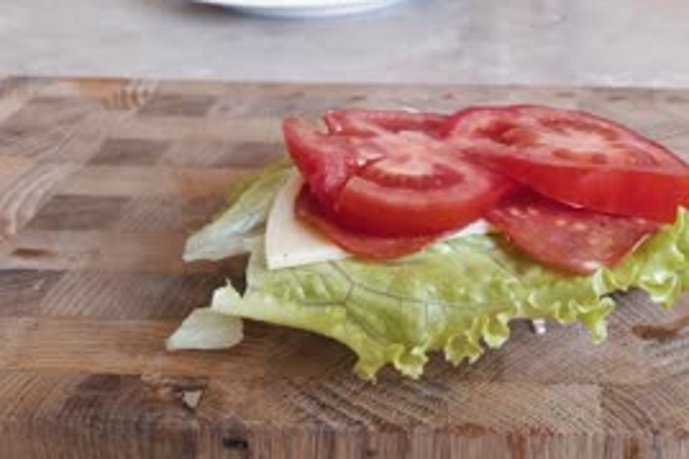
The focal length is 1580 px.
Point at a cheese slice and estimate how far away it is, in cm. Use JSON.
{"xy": [308, 239], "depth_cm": 52.3}
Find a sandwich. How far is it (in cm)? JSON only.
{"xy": [452, 229], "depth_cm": 52.6}
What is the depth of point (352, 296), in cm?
51.0
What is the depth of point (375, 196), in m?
0.522
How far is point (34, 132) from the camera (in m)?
0.636
